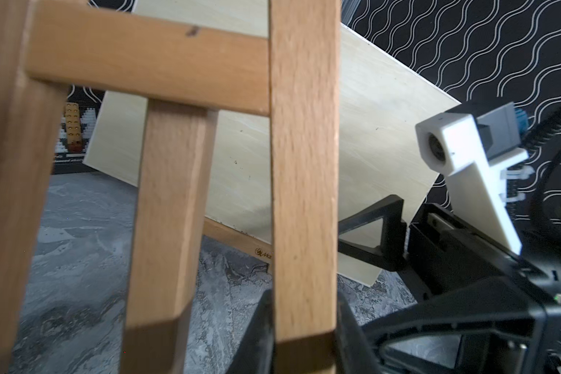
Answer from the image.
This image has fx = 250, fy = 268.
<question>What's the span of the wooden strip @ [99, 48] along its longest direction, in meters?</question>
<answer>About 0.068 meters.</answer>
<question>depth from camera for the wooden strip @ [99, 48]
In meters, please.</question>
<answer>About 0.070 meters.</answer>
